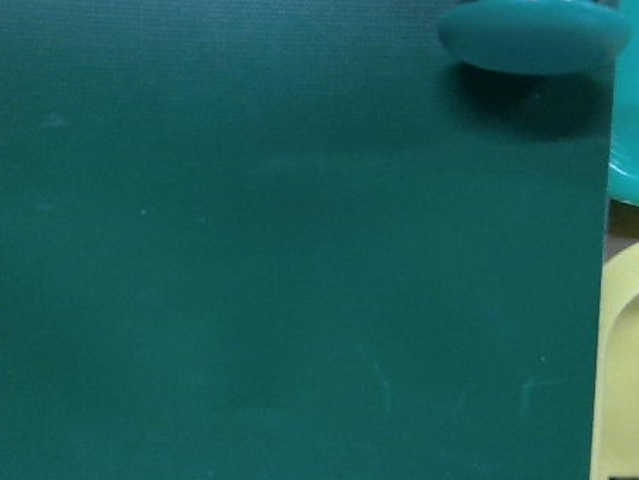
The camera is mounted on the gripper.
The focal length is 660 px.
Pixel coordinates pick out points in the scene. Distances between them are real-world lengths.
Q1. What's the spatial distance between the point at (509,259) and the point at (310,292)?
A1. 4.9 centimeters

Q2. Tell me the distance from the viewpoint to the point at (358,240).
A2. 16.0 centimeters

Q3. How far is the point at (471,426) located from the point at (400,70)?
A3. 9.0 centimeters

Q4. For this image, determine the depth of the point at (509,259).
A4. 15.9 centimeters

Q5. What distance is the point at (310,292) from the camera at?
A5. 16.1 centimeters

